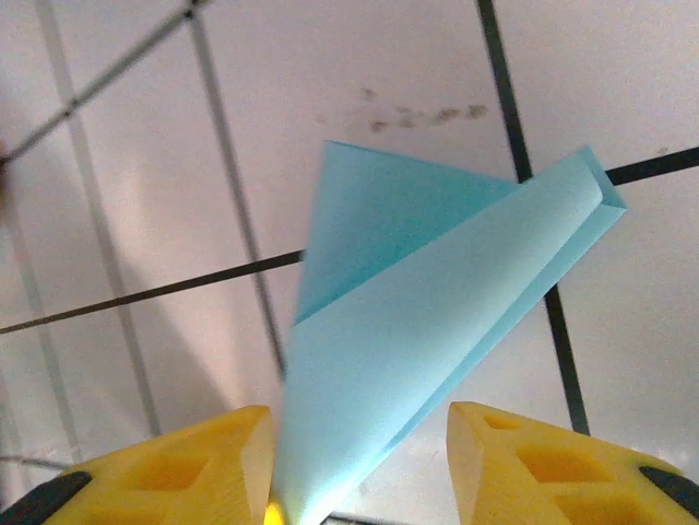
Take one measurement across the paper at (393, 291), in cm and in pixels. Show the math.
Actual span ~ 6.9 cm
Opposite edges: (313, 214), (472, 368)
Span in the image = sqrt((472 - 313)**2 + (368 - 214)**2) = 221 px
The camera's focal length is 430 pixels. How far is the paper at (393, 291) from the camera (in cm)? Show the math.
Depth = focal length * actual span / span in the image = 430 * 6.9 / 221 = 13.4 cm
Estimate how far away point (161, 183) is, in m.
0.19
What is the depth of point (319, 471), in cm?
15.2
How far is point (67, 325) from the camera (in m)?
0.26
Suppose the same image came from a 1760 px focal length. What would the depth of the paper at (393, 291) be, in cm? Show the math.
Depth = focal length * actual span / span in the image = 1760 * 6.9 / 221 = 55.0 cm
